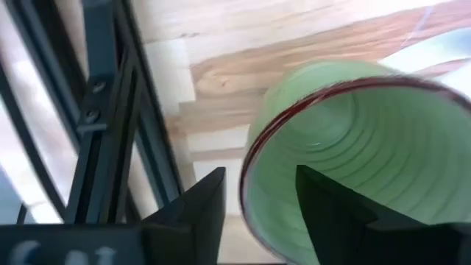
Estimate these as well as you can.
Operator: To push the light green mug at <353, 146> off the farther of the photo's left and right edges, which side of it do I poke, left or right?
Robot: Right
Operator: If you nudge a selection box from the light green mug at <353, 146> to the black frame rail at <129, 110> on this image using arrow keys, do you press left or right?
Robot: Left
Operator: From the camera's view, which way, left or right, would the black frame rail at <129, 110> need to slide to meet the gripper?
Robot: Right
